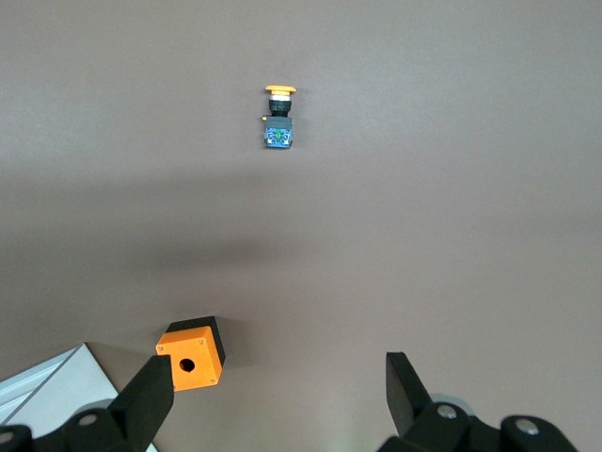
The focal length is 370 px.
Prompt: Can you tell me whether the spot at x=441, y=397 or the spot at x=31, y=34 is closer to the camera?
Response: spot at x=31, y=34

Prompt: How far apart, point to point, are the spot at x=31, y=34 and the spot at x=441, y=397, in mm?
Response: 789

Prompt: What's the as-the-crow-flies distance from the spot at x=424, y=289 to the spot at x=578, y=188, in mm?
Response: 260

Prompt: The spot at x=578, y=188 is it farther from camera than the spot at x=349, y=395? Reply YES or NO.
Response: NO

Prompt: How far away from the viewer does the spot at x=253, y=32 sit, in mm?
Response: 462

